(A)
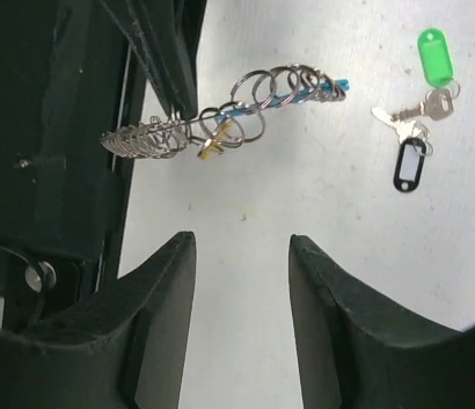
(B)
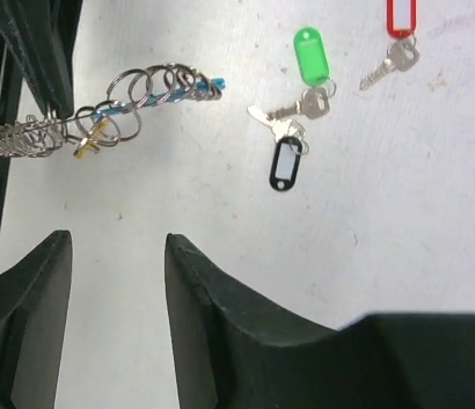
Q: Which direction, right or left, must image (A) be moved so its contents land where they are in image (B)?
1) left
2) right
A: 1)
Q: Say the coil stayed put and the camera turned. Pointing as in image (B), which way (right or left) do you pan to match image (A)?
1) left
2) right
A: 1)
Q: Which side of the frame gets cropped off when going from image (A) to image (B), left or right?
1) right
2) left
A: 2)
